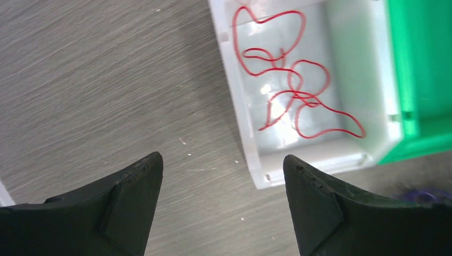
| the white bin located at x=346, y=39 left/right from fingers (meters; positive means right) | 0.11 |
| remaining stroke from the gripper tips to the white bin located at x=346, y=39 (meters) | 0.12 |
